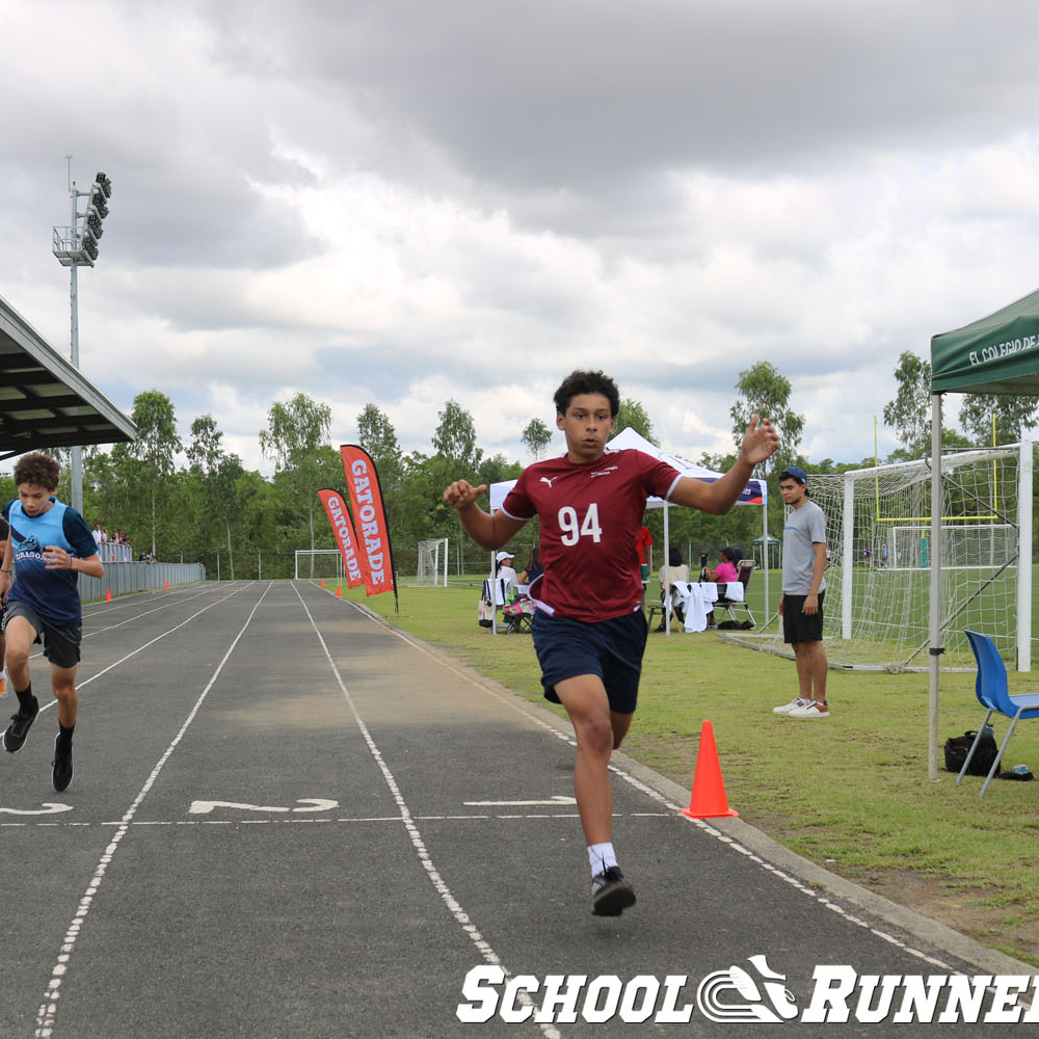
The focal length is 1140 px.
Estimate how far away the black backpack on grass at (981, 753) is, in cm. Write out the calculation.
Endpoints: (943, 750), (998, 750)
Actual span: about 34.0 cm
Apparent span = 998 - 943 = 55 px
Depth = focal length * actual span / apparent span = 1140 * 34.0 / 55 = 704.7 cm
